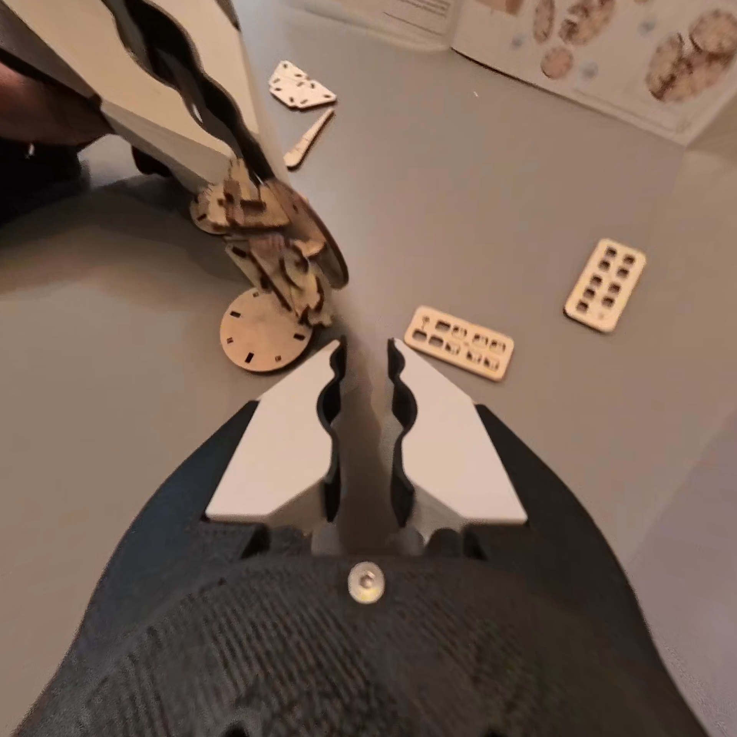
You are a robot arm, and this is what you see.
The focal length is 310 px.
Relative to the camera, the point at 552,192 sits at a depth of 0.19 m.
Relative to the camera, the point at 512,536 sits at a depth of 0.06 m.
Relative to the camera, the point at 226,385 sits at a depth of 0.17 m.
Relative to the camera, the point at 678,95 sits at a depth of 0.18 m.
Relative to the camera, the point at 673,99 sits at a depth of 0.18 m.
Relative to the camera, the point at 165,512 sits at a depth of 0.06 m.
